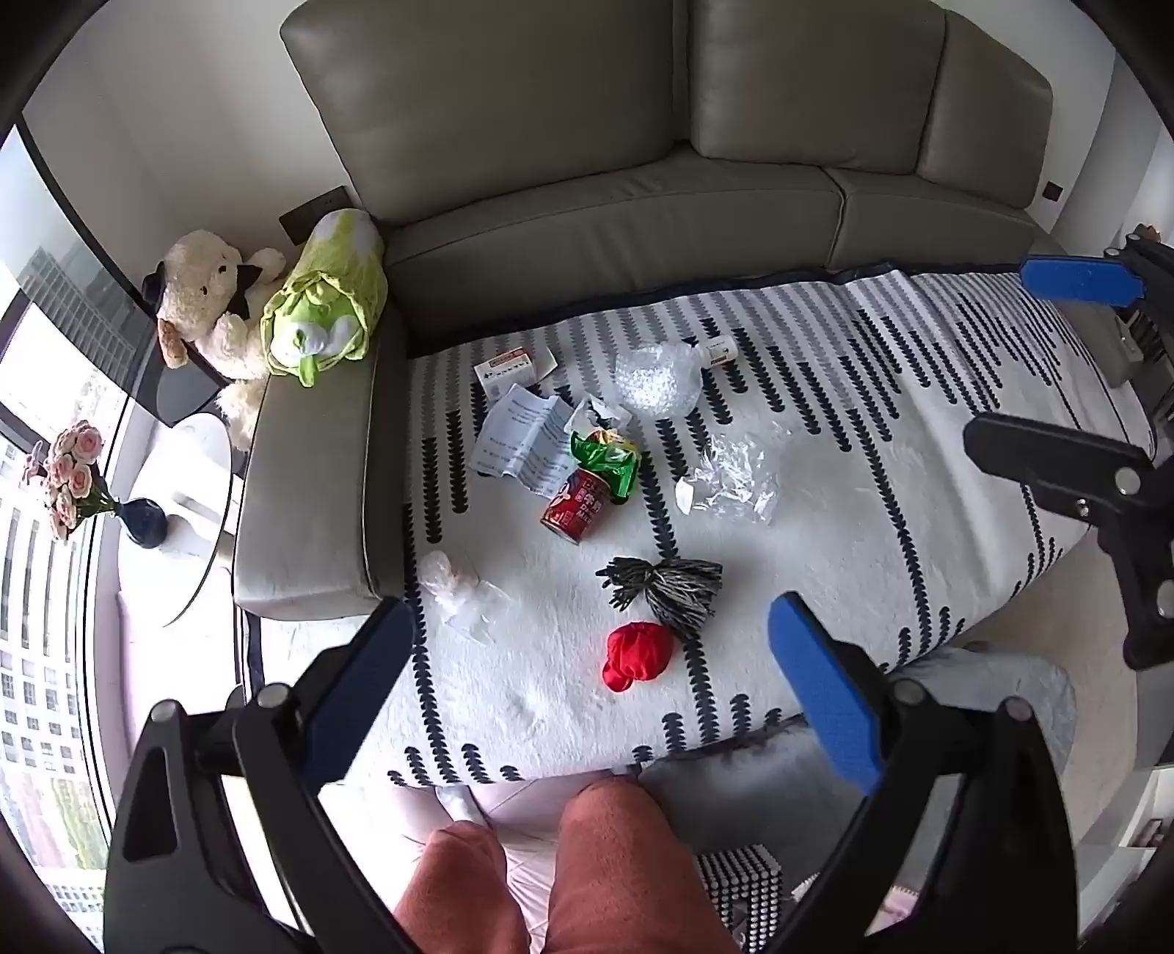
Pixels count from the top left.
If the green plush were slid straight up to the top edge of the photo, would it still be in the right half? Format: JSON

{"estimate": "no"}

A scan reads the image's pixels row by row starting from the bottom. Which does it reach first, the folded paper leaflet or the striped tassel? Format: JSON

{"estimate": "the striped tassel"}

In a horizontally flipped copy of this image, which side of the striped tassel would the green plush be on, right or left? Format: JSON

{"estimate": "right"}

